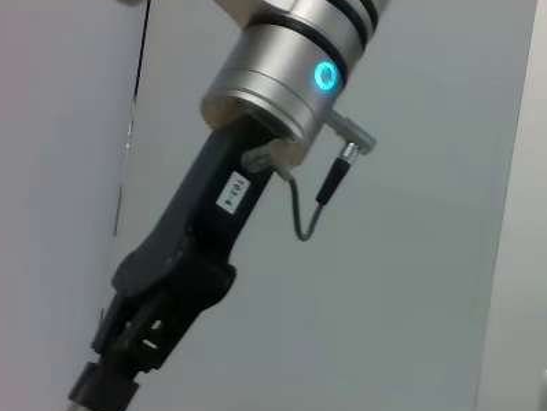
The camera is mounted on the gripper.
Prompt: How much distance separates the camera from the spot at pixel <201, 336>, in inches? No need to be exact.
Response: 35

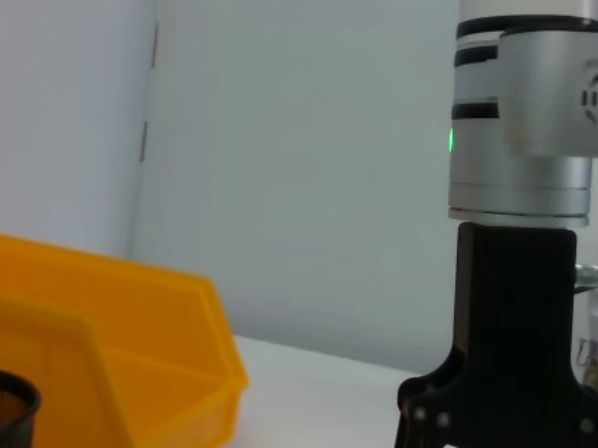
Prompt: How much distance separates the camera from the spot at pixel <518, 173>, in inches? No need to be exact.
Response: 13

